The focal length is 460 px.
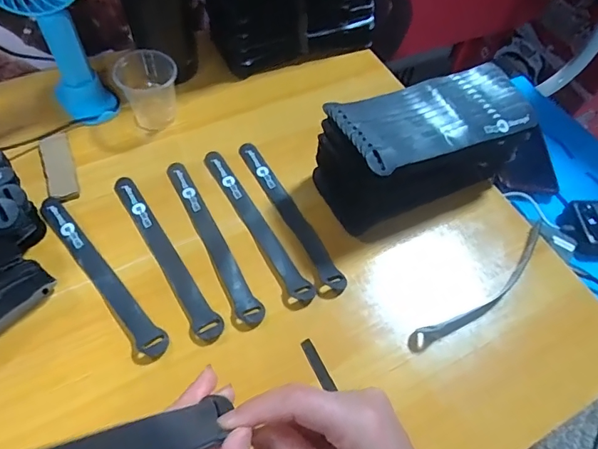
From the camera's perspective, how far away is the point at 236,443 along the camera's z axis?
226mm

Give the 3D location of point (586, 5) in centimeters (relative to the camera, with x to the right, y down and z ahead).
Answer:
(71.4, -54.4, 113.6)

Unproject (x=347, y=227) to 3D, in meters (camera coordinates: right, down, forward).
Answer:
(0.049, 0.003, 0.462)

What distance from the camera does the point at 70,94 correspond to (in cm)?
53.5

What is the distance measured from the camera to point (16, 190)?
0.42 metres

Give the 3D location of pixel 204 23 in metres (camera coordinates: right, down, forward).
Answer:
(-0.136, -0.290, 0.658)

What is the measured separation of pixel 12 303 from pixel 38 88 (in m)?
0.33

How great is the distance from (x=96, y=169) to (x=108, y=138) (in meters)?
0.05

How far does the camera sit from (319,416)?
229mm

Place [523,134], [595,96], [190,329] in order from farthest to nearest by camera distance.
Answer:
[595,96] > [523,134] > [190,329]

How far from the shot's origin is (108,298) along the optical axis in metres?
0.41

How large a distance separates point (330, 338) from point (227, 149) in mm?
246

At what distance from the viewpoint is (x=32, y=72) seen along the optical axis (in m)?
0.61

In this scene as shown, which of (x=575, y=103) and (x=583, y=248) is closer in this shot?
(x=583, y=248)

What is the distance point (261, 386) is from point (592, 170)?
61.1 centimetres

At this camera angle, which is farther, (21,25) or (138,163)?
(21,25)

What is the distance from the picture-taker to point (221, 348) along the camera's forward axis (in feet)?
1.29

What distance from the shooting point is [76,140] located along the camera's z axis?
0.52 metres

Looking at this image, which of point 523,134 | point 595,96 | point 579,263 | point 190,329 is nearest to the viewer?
point 190,329

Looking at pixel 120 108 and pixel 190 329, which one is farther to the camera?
pixel 120 108

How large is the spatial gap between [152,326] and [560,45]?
4.053 feet

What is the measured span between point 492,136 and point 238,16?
319 millimetres

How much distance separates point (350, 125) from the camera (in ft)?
1.34
